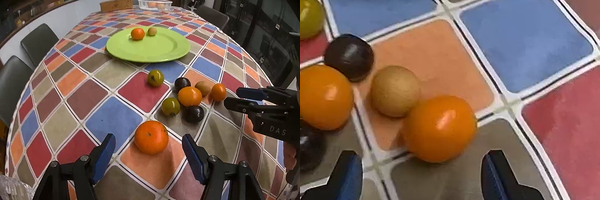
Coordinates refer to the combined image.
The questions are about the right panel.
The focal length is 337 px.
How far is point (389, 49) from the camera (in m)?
0.207
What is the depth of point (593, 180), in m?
0.150
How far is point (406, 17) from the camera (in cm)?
22.1
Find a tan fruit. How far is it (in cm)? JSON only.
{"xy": [395, 91], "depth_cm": 16.6}
